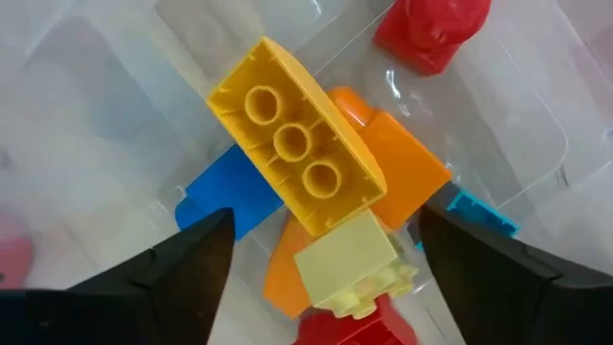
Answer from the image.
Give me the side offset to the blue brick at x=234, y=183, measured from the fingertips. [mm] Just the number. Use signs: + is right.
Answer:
-40
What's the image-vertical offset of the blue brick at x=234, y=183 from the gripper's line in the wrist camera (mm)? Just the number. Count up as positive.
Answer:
5
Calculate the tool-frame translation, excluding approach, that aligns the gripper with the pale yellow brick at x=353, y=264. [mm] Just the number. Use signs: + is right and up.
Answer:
6, -10
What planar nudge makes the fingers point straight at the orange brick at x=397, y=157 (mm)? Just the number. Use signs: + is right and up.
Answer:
26, 18
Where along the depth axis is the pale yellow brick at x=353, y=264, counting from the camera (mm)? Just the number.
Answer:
105
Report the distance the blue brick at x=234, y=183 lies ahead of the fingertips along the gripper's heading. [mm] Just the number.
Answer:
24
